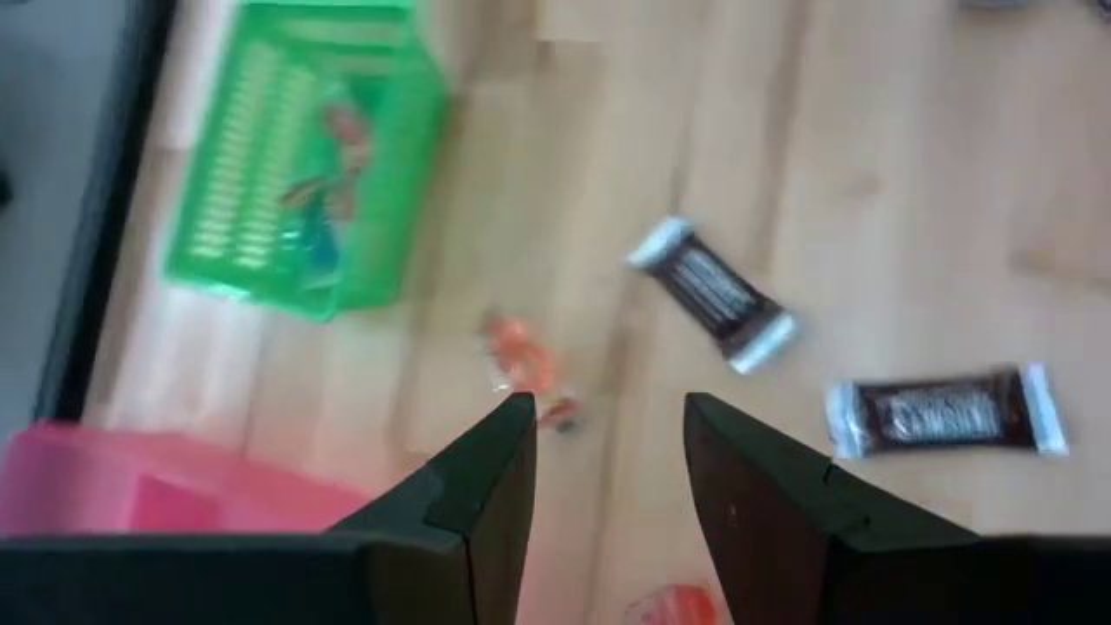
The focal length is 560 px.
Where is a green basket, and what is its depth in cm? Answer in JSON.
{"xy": [318, 49], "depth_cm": 30.1}
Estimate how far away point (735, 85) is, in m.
0.259
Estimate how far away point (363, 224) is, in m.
0.251
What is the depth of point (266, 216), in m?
0.317
